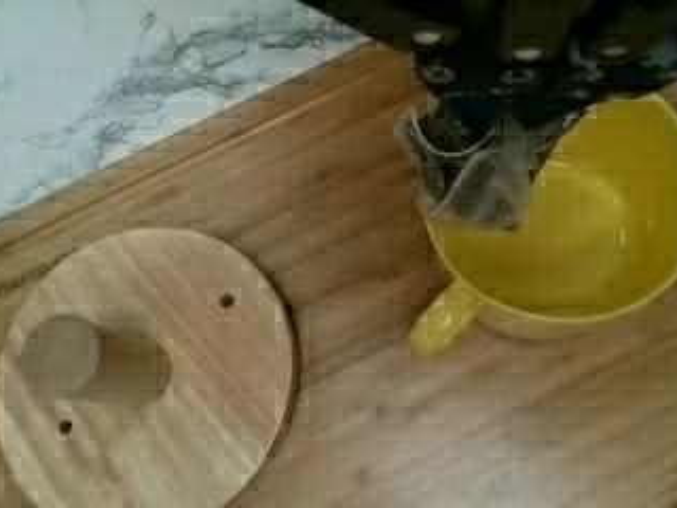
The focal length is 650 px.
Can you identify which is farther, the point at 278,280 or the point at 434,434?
the point at 278,280

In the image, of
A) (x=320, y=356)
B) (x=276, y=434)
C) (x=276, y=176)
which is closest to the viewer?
(x=276, y=434)

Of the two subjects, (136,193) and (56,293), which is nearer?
(56,293)

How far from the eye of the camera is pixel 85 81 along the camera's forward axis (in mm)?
420

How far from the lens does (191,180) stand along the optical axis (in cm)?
36.4

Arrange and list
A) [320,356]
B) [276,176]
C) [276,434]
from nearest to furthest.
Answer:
[276,434] → [320,356] → [276,176]

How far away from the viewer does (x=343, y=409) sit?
314 mm

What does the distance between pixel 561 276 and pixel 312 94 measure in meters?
0.170

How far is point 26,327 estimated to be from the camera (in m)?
0.328

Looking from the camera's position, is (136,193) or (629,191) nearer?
(629,191)

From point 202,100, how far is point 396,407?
0.219 metres

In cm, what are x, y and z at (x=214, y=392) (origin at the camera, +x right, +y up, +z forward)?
(-5.6, -6.3, 30.2)

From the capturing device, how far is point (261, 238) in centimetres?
34.8

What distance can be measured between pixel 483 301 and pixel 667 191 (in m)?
0.095

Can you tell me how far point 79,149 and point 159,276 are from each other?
0.131 meters

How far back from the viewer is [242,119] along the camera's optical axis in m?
0.371

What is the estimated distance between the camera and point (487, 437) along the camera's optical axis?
30.0 cm

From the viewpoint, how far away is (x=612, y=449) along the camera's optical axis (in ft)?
0.953

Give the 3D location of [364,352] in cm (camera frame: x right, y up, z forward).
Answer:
(1.3, -4.8, 32.0)

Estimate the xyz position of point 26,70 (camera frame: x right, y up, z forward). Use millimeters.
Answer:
(-198, 117, 429)

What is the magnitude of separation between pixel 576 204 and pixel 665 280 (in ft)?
0.314

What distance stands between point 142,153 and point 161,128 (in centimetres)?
3.2

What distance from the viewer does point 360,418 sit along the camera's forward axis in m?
0.312
